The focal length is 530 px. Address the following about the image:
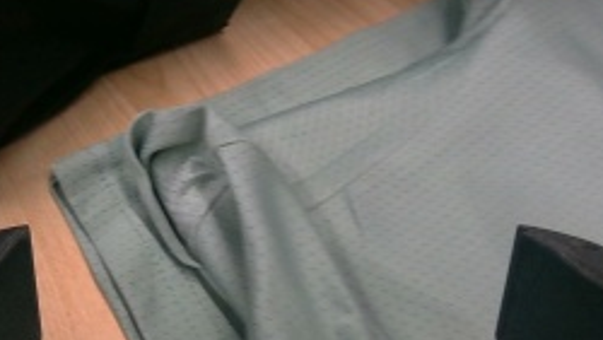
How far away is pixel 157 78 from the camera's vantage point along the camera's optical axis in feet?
0.61

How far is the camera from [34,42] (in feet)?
0.48

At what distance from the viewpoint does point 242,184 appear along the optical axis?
0.428ft

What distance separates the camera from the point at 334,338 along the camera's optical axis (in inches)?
5.31

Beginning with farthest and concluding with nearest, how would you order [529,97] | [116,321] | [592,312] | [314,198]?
[529,97] > [314,198] > [116,321] > [592,312]

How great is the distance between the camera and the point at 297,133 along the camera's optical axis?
6.74 inches

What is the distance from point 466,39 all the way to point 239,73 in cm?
8.1

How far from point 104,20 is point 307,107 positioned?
0.230 feet

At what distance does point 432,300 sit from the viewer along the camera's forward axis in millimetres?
144

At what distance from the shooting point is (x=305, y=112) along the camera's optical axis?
176mm

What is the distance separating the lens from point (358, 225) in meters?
0.15

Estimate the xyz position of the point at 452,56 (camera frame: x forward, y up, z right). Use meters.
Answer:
(0.196, 0.039, 0.051)

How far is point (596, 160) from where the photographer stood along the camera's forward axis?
17.4cm

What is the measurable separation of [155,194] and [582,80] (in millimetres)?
146

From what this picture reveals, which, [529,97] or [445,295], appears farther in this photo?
[529,97]

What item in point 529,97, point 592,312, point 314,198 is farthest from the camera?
point 529,97

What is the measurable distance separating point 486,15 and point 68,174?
15.8 centimetres

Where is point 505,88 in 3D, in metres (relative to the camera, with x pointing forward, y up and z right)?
(0.189, 0.027, 0.066)

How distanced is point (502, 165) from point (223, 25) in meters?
0.11

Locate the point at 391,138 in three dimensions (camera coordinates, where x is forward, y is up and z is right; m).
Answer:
(0.175, 0.010, 0.028)

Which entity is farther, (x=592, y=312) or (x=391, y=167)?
(x=391, y=167)

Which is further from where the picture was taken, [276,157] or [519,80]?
[519,80]

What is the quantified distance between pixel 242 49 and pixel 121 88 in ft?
0.15
